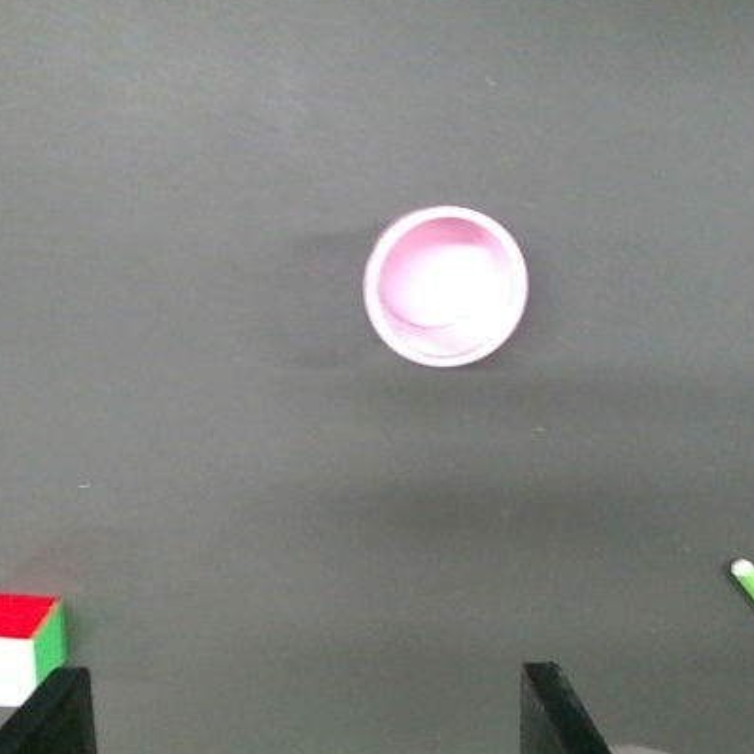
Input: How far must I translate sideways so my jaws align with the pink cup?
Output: Right: 7 centimeters.
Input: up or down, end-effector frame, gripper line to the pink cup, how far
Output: Up: 13 centimeters.
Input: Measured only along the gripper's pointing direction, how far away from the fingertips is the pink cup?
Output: 35 centimeters.
